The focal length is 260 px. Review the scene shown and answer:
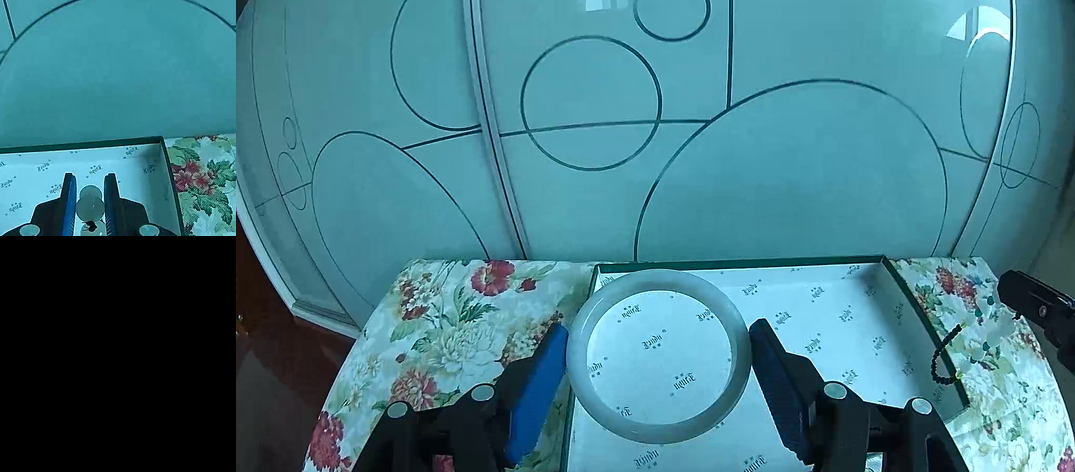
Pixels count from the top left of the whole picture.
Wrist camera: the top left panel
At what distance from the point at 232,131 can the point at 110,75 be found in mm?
240

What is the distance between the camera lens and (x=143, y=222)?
86 mm

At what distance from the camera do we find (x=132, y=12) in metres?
0.32

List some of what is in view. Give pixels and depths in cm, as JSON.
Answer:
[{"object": "box", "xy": [56, 151], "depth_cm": 34.6}]

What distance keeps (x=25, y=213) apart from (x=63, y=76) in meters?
0.20

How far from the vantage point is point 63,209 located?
0.297 ft

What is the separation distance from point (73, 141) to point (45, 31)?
0.642 ft

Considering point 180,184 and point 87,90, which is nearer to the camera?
point 180,184

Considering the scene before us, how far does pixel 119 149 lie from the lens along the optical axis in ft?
1.13

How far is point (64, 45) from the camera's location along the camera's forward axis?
343 mm

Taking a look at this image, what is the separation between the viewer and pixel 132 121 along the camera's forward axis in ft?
1.36

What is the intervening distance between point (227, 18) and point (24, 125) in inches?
14.43

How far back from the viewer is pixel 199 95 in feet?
1.27

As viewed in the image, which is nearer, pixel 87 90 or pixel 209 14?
pixel 209 14

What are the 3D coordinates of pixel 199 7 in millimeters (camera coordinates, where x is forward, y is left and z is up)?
(311, -113, 147)

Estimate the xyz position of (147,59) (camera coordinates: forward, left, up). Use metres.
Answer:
(0.355, -0.042, 0.082)

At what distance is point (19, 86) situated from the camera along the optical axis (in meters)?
0.38

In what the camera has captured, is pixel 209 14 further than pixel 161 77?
No
